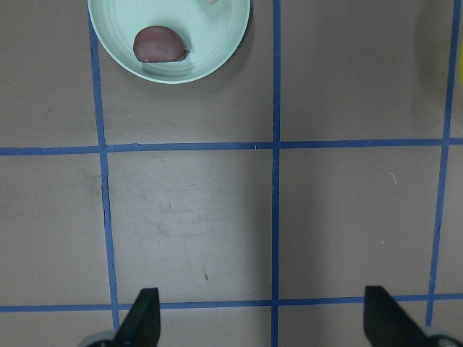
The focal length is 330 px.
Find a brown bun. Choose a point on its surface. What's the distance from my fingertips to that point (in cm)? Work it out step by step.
Where the fingertips would meet: at (259, 294), depth ≈ 16.0 cm
Brown bun: at (160, 43), depth ≈ 40.5 cm
Ahead = object depth - fingertip depth = 40.5 - 16.0 = 24.5 cm
Right of the fingertips ≈ -10.1 cm
Down from the fingertips ≈ -21.5 cm
Total distance = √(ahead² + right² + down²) = √(24.5² + (-10.1)² + (-21.5)²) = 34.1 cm
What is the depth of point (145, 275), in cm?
49.8
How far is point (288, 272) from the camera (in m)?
0.50
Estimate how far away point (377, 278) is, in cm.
50.7
